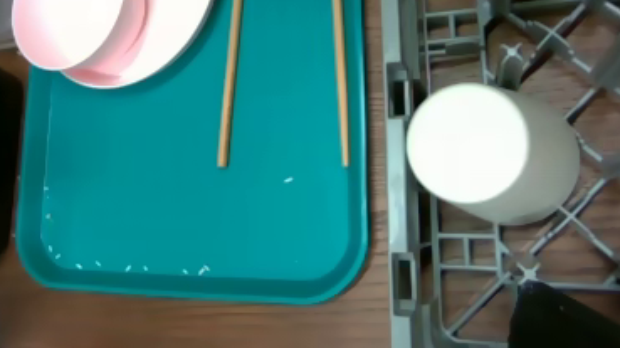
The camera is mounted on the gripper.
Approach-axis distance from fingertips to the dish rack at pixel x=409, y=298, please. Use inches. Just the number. 5.2
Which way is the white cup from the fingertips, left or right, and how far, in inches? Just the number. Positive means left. -4.3
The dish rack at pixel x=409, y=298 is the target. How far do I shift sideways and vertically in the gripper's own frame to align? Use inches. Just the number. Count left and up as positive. [-3.1, -4.9]
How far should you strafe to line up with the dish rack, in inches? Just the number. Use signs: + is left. -3.1
